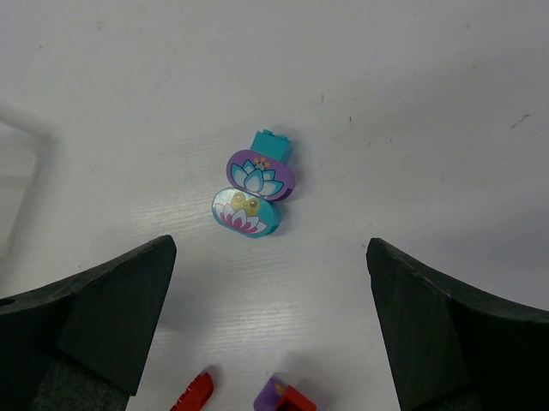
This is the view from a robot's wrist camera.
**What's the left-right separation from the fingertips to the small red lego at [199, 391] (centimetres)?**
left: 7.4

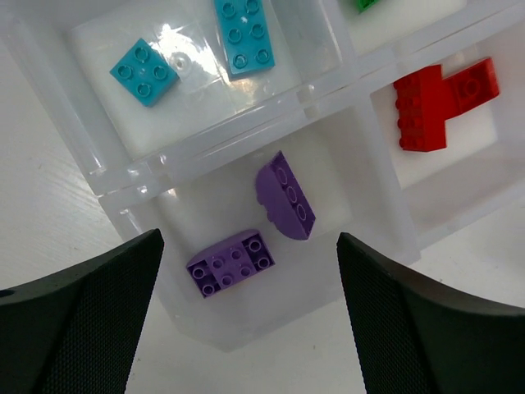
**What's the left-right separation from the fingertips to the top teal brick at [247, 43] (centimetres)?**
left: 0.6

